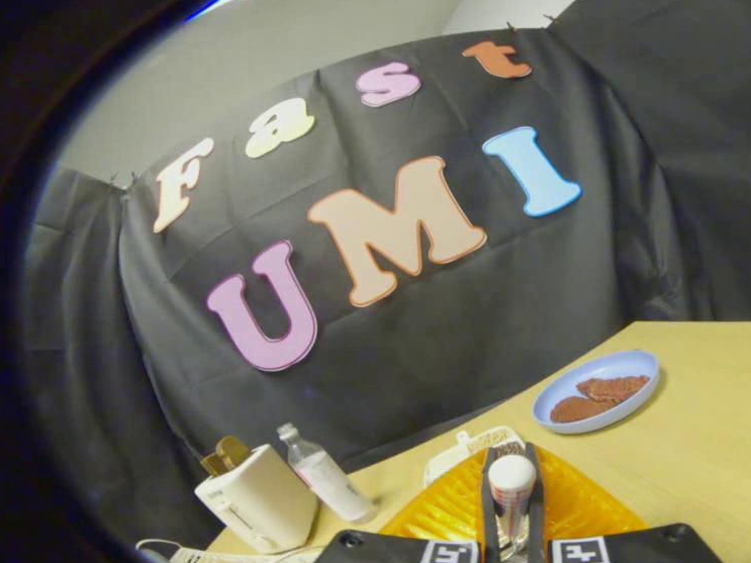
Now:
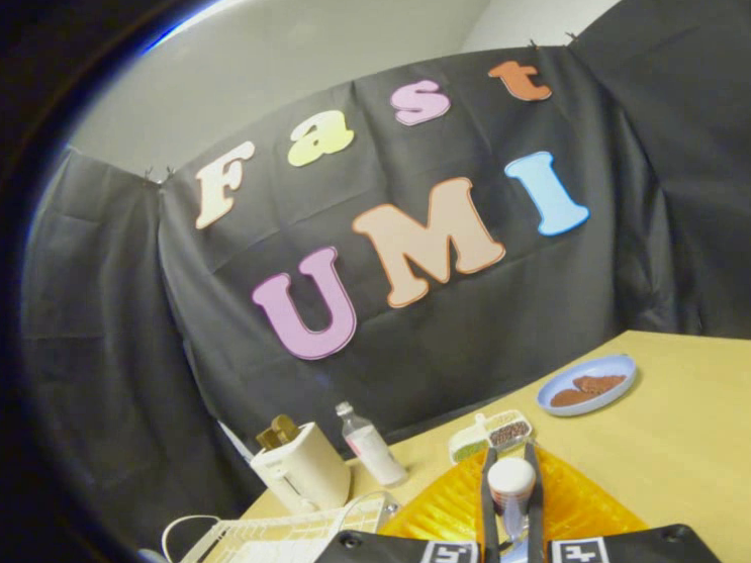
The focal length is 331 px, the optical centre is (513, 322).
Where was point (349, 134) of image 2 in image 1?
[309, 120]
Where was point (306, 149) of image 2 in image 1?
[265, 139]
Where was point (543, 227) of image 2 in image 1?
[529, 208]
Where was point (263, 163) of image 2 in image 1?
[220, 158]
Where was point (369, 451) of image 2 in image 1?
[322, 482]
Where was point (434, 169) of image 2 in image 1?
[402, 150]
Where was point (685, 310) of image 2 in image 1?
[696, 295]
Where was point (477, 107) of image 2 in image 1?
[450, 85]
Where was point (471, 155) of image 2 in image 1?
[443, 133]
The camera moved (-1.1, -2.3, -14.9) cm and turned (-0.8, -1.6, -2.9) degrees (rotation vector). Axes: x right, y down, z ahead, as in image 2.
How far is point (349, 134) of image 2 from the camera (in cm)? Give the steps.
In image 1: (309, 120)
Lens distortion: too large to triangulate
Estimated depth ≈ 81.9 cm
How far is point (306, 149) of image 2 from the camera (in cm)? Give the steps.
In image 1: (265, 139)
Lens distortion: too large to triangulate
Estimated depth ≈ 79.0 cm
